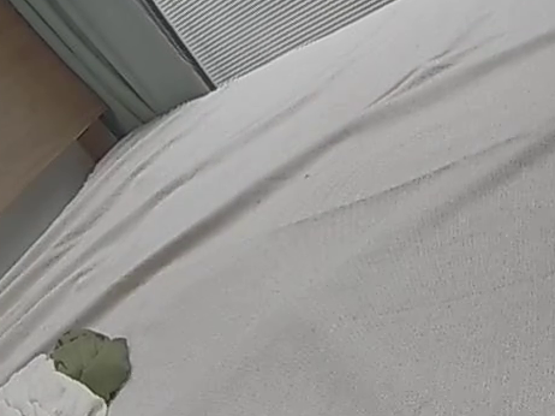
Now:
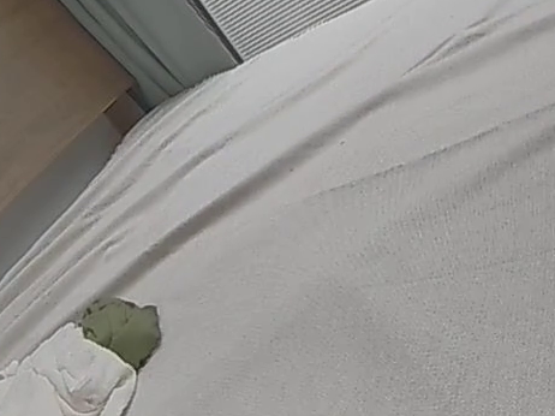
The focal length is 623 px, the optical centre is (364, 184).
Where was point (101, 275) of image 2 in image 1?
[71, 307]
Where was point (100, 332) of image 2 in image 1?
[71, 364]
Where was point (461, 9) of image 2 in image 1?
[427, 39]
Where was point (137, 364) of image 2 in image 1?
[107, 397]
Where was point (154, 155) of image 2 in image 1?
[126, 184]
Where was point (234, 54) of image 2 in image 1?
[207, 81]
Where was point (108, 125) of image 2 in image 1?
[81, 153]
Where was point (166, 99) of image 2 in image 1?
[138, 126]
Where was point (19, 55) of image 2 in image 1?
out of view
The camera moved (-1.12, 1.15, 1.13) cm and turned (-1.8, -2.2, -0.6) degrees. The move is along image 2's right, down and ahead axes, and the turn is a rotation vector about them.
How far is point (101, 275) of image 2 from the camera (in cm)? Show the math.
In image 1: (71, 307)
Lens distortion: too large to triangulate
Depth ~ 72.7 cm
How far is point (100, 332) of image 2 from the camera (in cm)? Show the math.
In image 1: (71, 364)
Lens distortion: too large to triangulate
Depth ~ 52.6 cm
